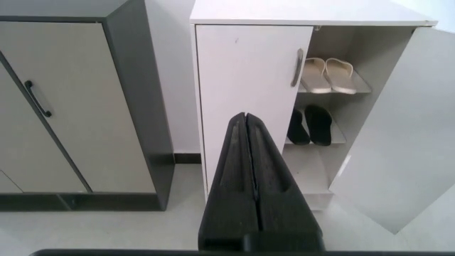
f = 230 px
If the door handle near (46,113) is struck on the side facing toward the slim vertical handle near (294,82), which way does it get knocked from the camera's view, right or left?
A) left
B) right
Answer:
A
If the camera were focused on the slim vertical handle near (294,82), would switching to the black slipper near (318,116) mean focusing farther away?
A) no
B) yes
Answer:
B
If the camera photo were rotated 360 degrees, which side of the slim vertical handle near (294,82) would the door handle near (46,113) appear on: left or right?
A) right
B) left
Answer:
B
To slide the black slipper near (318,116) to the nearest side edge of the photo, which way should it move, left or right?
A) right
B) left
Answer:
A
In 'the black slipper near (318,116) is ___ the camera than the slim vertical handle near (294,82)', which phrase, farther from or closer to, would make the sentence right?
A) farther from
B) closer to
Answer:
A
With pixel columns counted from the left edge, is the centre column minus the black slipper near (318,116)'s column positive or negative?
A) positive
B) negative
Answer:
B
